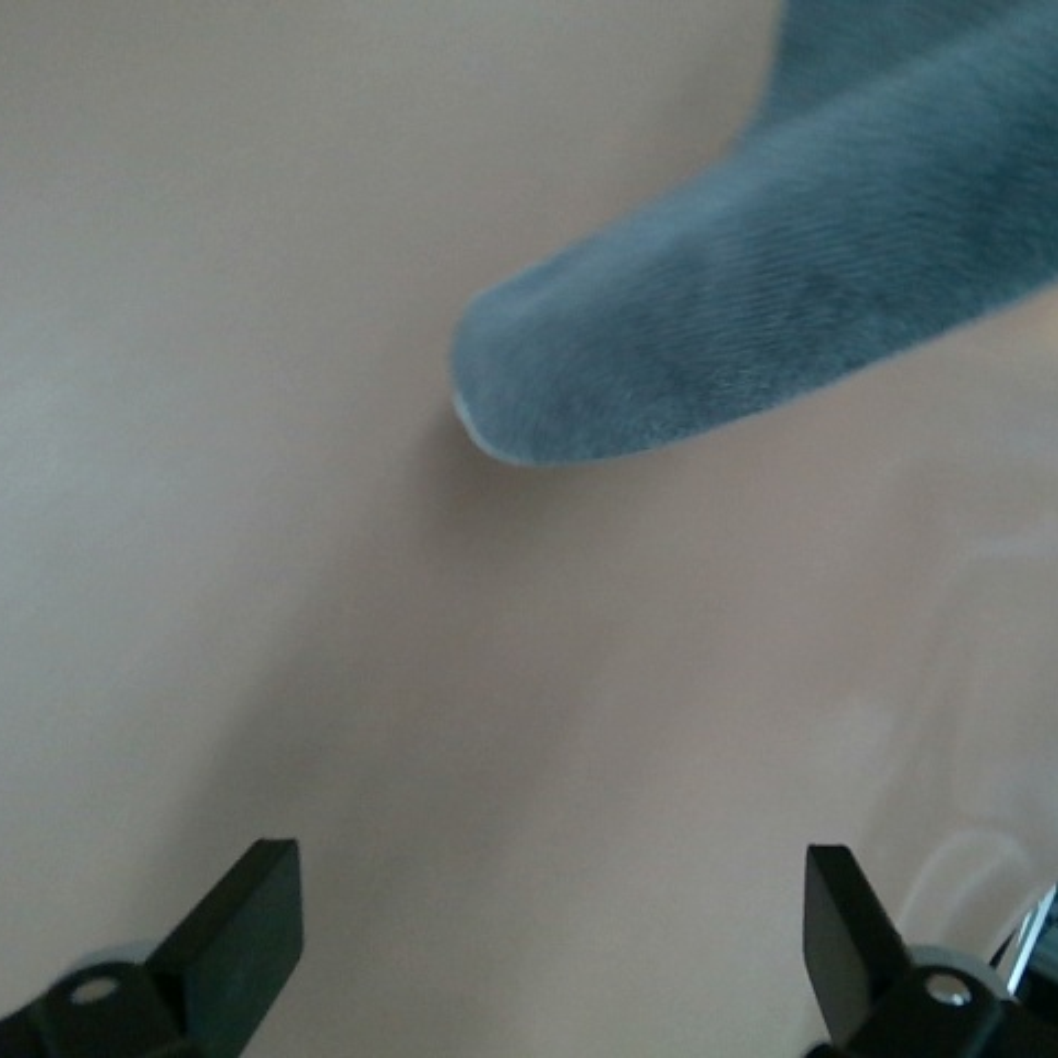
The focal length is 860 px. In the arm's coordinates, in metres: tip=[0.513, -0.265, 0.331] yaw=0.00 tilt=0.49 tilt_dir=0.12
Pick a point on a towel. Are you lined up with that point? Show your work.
Towel: pixel (891, 221)
Going straight down, the gripper lands at: (317, 652)
Gap right in the image ~ 0.114 m
Gap up in the image ~ 0.146 m
Image right, in the arm's axes = (cos(yaw), sin(yaw)) = (cos(0.00), sin(0.00)) = (1.000, 0.000)
Image up, in the arm's axes = (-sin(yaw), cos(yaw)) = (0.000, 1.000)
Move = gap right * image right + gap up * image up = 0.114 * (1.000, 0.000) + 0.146 * (0.000, 1.000) = (0.114, 0.146) m
Goal = tip + move = (0.513, -0.265) + (0.114, 0.146) = (0.627, -0.119) m
Length of the move = sqrt(0.114**2 + 0.146**2) = 0.185 m
Lined up (within 0.02 m)? 0.185 >= 0.02, so no
